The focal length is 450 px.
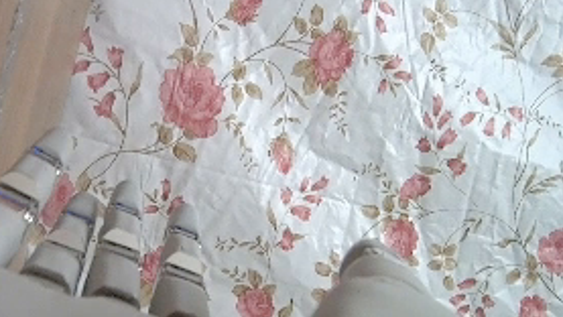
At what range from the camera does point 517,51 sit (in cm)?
70.0

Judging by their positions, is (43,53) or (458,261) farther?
(458,261)

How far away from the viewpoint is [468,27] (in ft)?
2.21

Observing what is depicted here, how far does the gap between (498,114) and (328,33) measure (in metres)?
0.25

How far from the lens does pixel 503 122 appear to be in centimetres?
68.9

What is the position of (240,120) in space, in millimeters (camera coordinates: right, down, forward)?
(-53, -41, 558)

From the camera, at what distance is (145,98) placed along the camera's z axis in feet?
1.67

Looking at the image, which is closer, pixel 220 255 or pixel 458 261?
pixel 220 255

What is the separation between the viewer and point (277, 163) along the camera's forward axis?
1.900 feet

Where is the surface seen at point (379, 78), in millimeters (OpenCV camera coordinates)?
(109, -89, 622)

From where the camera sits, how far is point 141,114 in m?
0.51

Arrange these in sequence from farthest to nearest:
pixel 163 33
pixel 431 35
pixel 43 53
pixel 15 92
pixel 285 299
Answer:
pixel 431 35
pixel 285 299
pixel 163 33
pixel 43 53
pixel 15 92

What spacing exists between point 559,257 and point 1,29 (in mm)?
752

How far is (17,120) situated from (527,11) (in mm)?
650

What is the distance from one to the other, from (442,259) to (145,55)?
0.46 m

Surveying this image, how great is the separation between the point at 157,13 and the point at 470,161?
436 millimetres

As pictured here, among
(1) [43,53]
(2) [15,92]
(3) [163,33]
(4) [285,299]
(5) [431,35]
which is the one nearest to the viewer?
(2) [15,92]

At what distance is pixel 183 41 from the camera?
52.7cm

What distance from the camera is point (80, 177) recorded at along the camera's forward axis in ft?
1.60

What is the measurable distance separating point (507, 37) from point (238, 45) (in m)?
0.35

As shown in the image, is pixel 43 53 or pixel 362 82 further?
pixel 362 82

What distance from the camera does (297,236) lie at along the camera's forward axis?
589mm

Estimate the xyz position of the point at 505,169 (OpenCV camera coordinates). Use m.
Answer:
(0.274, 0.017, 0.692)
